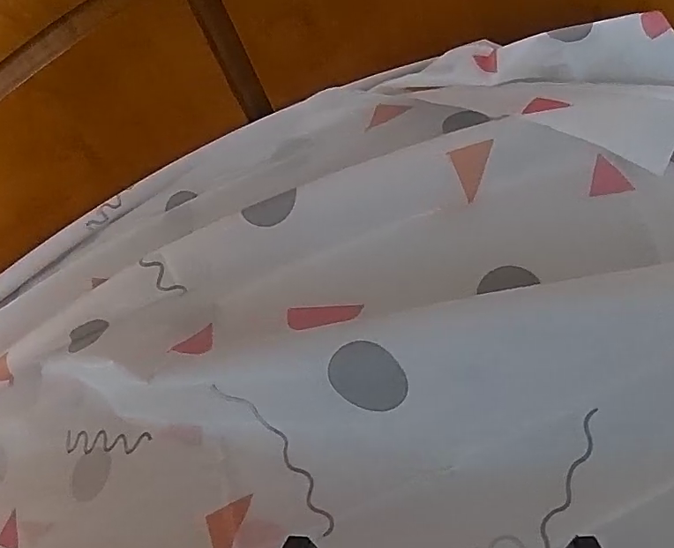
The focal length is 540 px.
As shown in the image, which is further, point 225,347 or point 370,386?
point 225,347

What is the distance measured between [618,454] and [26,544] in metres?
0.308

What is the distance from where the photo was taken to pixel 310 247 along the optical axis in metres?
0.280

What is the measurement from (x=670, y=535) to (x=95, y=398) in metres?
0.291

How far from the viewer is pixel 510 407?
0.182m

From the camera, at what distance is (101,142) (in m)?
0.364

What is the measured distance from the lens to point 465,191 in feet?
0.887

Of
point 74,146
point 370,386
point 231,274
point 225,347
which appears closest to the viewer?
point 370,386

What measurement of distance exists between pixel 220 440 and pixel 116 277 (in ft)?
0.393

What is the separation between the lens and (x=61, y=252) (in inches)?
15.05

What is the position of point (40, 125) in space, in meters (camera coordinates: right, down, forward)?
(-0.215, -0.117, 0.340)

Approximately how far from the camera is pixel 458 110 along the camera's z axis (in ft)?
1.004

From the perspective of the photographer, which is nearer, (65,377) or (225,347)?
(225,347)

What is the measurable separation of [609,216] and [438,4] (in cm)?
20.4

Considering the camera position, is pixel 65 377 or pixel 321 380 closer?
pixel 321 380

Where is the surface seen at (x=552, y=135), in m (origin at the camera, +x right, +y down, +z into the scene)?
(0.108, -0.077, 0.262)

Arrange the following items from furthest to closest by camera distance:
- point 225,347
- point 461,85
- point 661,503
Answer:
1. point 461,85
2. point 225,347
3. point 661,503

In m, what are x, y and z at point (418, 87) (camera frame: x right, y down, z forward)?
(0.047, -0.122, 0.335)

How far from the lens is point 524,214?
25.8cm

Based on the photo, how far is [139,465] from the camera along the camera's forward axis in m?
0.250

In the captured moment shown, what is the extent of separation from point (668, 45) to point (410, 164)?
0.533ft

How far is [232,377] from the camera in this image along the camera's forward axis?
23.0cm

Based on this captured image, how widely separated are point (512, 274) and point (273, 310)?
118 millimetres
